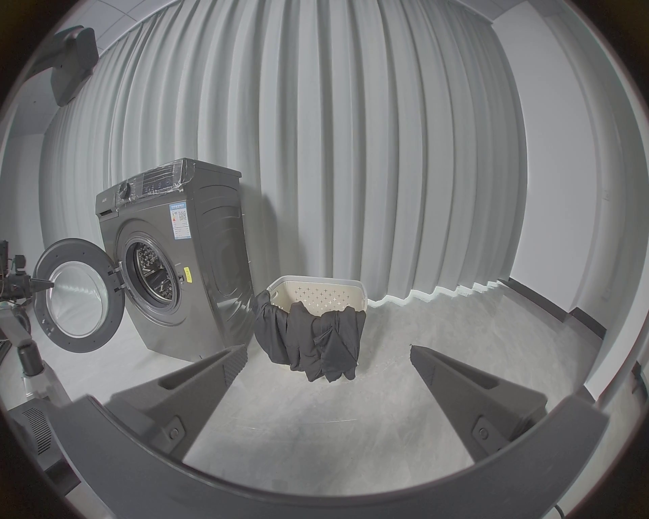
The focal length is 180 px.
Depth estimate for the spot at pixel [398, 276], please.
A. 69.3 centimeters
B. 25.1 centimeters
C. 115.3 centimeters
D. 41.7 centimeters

C

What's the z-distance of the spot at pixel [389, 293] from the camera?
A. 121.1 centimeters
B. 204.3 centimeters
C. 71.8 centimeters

A

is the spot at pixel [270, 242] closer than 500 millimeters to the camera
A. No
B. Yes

A

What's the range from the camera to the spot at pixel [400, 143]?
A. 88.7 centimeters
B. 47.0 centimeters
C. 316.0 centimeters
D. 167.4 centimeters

A

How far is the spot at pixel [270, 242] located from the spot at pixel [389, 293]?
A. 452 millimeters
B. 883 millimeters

B

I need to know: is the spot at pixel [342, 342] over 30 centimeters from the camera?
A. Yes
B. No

A

